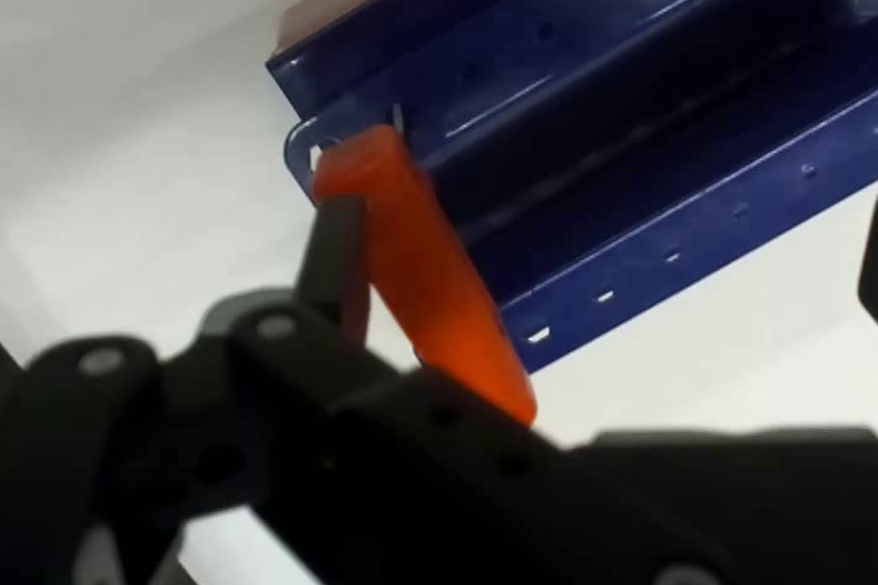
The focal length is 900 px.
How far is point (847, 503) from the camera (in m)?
0.09
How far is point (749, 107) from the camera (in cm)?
29.6
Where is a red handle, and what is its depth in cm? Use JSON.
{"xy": [431, 276], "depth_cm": 17.2}
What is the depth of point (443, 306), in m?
0.17
